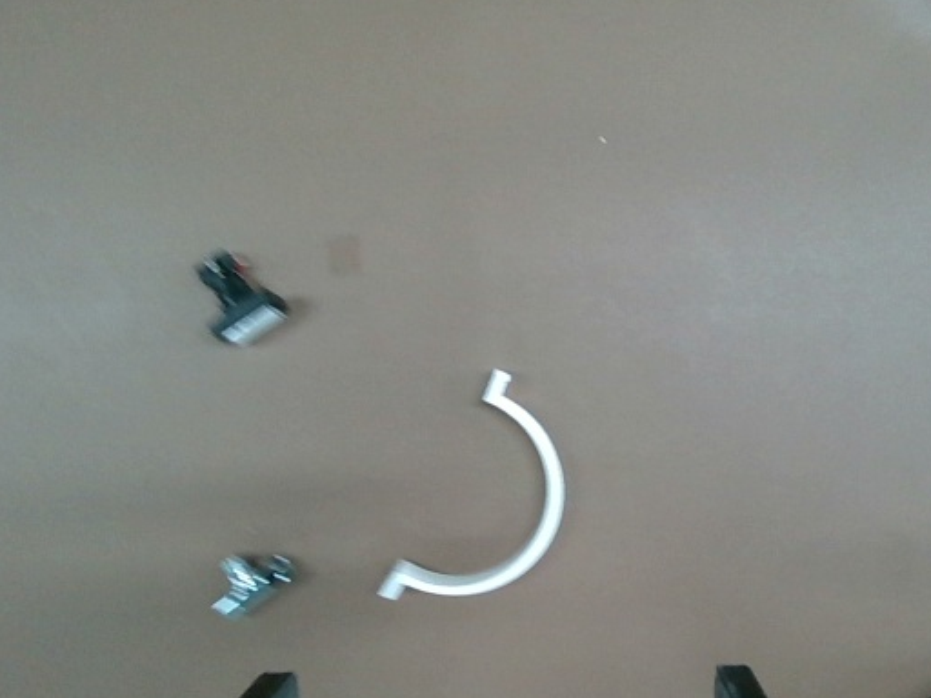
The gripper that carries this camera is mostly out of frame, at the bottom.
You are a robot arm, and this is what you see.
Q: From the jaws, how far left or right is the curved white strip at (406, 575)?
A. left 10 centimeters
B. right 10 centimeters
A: A.
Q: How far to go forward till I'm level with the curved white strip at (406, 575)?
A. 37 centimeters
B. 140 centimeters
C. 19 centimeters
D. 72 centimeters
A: A.
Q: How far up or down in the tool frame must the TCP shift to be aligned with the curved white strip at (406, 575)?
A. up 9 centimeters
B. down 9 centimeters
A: B.
